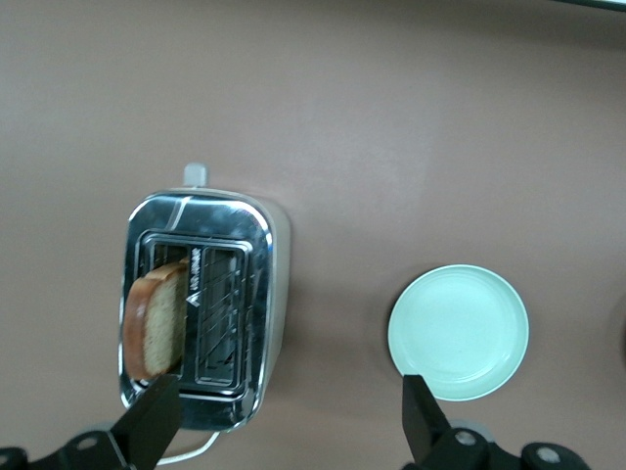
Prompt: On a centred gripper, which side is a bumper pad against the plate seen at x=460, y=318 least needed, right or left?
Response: left

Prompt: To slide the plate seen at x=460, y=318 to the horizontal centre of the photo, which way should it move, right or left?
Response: left

